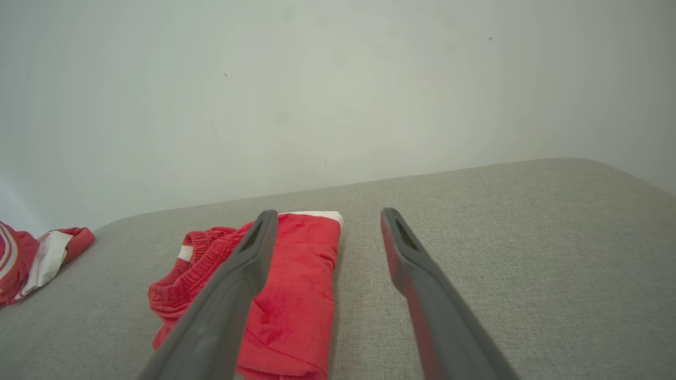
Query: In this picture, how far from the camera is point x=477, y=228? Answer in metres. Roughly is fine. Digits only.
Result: 0.29
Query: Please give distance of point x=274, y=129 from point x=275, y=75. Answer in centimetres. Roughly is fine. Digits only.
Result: 12
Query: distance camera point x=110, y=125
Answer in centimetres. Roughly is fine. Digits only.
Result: 70
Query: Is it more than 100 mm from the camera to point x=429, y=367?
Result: no
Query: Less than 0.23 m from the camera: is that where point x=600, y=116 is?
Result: no
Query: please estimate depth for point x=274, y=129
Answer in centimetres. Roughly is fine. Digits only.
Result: 64
